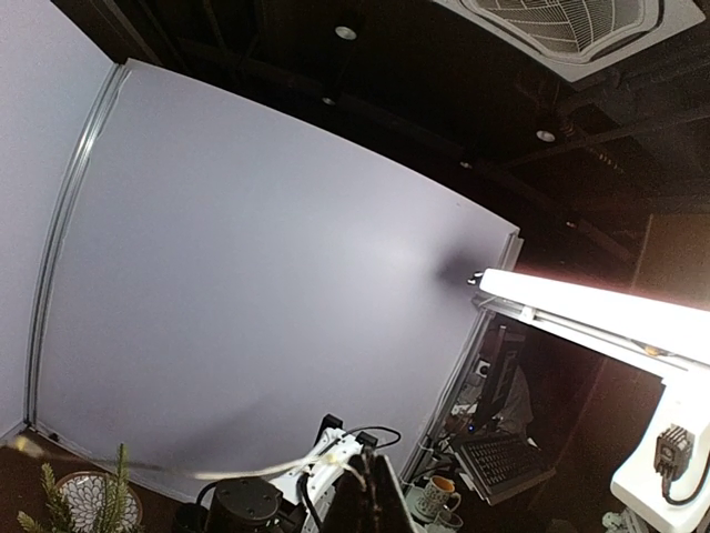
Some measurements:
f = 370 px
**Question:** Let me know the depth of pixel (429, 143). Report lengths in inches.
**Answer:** 140.5 inches.

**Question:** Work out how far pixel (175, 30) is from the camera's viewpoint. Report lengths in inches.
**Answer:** 107.6 inches.

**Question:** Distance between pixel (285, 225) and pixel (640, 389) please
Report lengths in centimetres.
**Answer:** 284.6 centimetres.

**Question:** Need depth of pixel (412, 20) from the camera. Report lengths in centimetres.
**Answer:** 204.4 centimetres.

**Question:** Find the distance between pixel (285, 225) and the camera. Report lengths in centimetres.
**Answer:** 78.1 centimetres.

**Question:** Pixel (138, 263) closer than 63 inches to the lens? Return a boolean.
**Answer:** True

